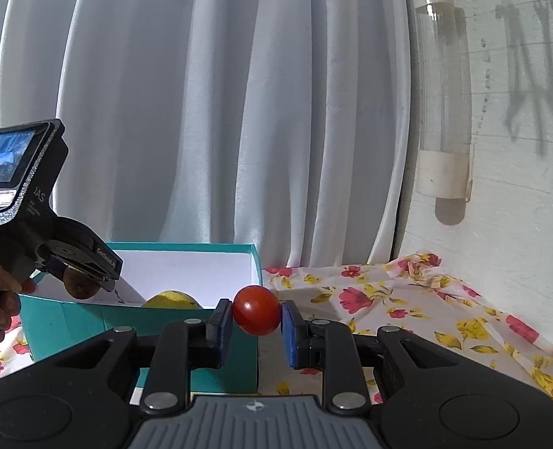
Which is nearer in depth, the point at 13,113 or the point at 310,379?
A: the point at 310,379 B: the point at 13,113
A
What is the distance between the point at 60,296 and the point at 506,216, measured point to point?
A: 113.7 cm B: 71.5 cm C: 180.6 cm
B
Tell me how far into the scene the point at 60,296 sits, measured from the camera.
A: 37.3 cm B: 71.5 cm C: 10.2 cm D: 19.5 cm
A
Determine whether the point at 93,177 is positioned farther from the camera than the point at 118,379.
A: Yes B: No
A
